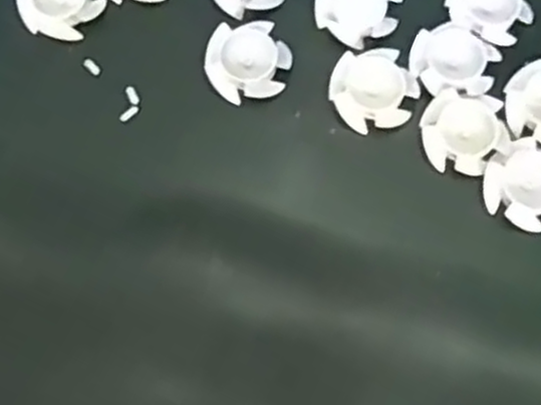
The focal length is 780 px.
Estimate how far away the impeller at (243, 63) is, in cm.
37.9
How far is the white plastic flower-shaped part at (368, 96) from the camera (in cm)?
37.6
